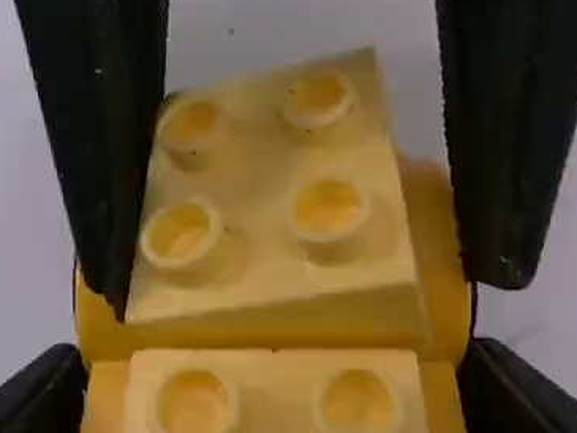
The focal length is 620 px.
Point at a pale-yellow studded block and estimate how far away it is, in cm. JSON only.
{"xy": [277, 225], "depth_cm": 7.4}
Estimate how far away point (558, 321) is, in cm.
11.4
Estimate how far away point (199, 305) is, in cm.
7.1
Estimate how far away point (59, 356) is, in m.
0.086
